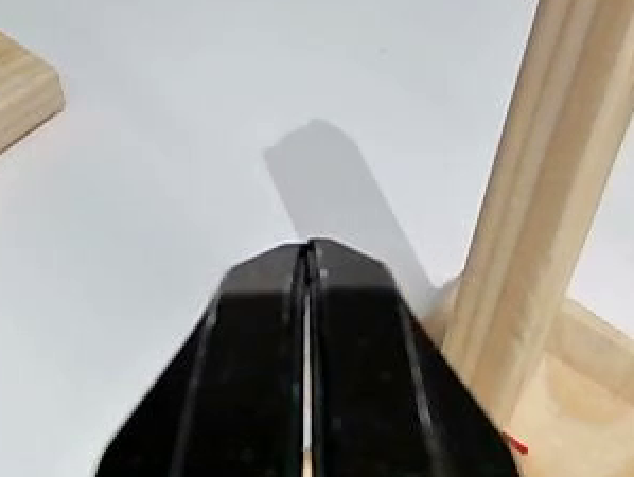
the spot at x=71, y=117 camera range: 25.4 cm
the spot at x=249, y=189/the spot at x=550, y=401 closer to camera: The spot at x=550, y=401
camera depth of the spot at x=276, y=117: 27.8 cm
